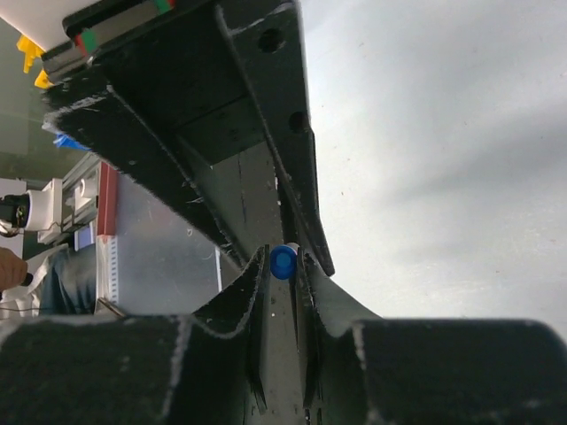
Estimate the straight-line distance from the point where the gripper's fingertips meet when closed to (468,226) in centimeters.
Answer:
18.7

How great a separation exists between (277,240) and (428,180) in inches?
7.11

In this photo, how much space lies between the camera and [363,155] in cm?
34.1

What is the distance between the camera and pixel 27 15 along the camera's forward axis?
9.8 cm

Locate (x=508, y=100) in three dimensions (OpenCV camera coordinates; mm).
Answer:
(167, -86, 258)

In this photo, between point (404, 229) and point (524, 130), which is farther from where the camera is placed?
point (404, 229)

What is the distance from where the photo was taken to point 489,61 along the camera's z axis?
27.0 centimetres

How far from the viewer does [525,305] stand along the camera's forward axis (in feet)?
0.787

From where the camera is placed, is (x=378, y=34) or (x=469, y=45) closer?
(x=469, y=45)

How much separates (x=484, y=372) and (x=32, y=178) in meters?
2.436

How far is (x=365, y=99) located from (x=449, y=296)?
0.200 meters

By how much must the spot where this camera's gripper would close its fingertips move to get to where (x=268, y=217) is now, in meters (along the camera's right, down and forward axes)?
(-0.021, -0.014, 0.267)

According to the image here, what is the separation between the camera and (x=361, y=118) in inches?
13.65

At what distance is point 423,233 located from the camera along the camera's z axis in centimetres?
29.4

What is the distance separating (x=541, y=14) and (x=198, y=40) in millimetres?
270

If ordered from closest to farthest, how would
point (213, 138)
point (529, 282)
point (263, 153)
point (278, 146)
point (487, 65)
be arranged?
point (278, 146) → point (213, 138) → point (529, 282) → point (487, 65) → point (263, 153)

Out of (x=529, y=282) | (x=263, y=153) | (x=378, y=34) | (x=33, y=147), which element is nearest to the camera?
(x=529, y=282)

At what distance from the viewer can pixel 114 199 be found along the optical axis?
731 millimetres

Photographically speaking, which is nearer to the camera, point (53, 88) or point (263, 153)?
point (53, 88)

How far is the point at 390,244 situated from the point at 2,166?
2.236 metres

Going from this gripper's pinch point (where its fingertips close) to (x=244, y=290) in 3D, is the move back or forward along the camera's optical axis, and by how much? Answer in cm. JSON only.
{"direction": "back", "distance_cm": 5.5}

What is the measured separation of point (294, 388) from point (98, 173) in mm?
662

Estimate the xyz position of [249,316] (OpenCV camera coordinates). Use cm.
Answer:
(-0.8, 2.2, 7.6)

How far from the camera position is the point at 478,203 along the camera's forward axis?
0.266m

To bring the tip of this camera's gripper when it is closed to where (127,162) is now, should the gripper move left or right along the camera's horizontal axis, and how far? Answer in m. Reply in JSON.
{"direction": "left", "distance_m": 0.055}

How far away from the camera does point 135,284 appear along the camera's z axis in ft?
2.111

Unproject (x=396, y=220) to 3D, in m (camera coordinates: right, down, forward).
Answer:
(0.098, 0.005, 0.312)
